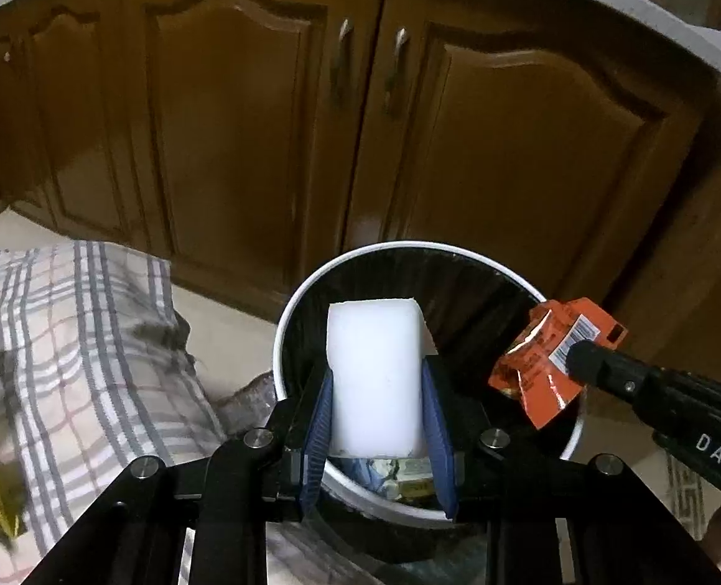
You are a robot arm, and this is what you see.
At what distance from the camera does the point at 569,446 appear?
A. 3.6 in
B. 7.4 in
B
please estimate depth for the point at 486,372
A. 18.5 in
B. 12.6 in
B
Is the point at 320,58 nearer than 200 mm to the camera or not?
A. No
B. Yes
A
